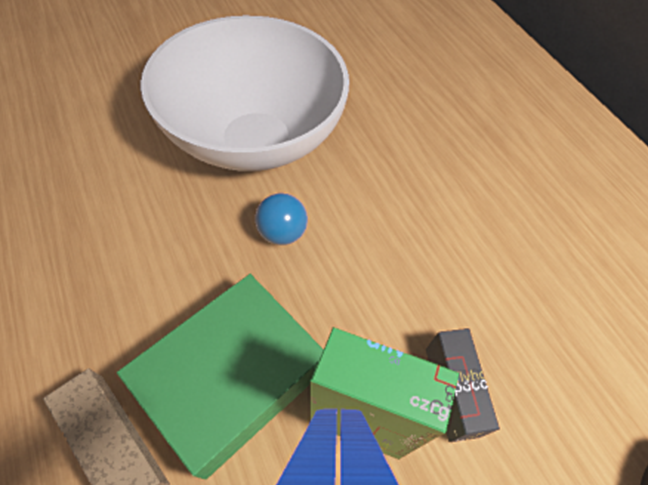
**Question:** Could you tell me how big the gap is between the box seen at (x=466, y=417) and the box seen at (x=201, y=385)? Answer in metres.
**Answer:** 0.07

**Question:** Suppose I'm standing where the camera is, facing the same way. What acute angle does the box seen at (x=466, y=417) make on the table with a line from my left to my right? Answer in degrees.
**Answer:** 83

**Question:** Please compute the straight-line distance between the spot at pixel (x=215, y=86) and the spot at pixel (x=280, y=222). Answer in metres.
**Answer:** 0.17

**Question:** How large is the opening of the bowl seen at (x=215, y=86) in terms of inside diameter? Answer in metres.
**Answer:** 0.15

